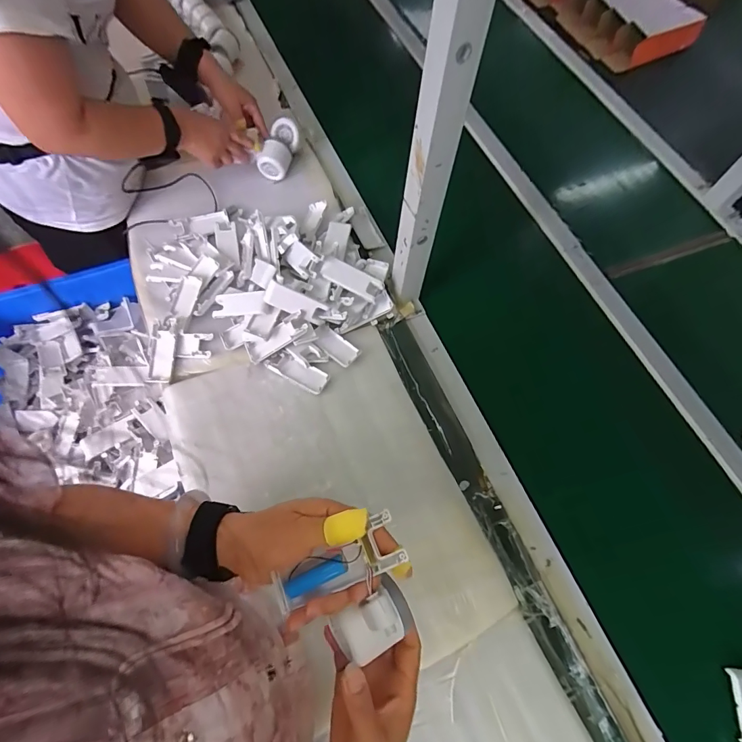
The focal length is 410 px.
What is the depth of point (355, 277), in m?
0.660
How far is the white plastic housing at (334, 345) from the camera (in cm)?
66.8
